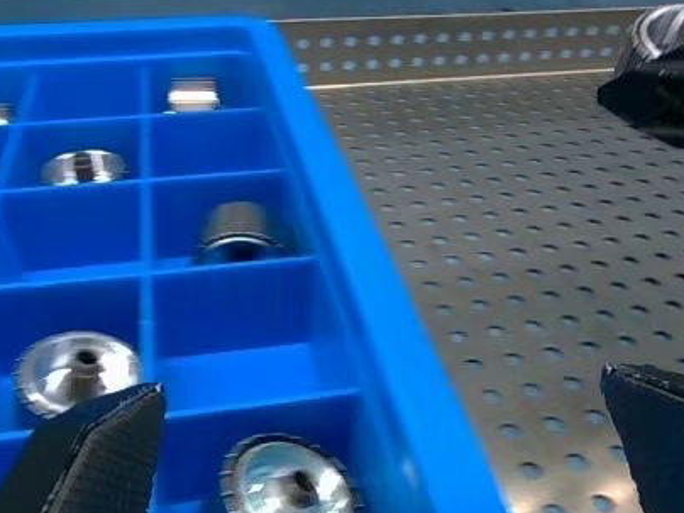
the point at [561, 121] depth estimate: 0.429 m
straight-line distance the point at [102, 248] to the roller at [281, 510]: 0.145 m
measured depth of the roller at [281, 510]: 0.152 m
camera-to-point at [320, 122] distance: 0.253 m
